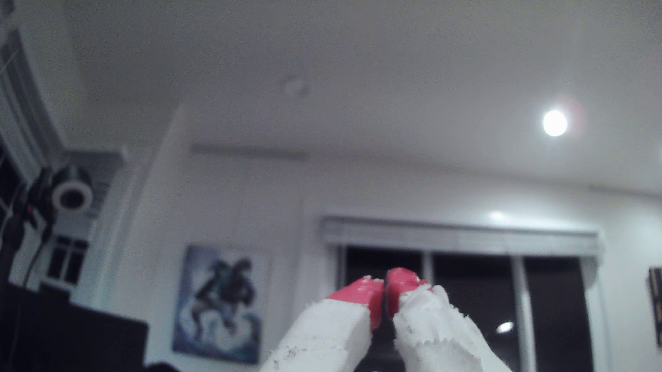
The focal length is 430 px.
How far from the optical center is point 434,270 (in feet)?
5.140
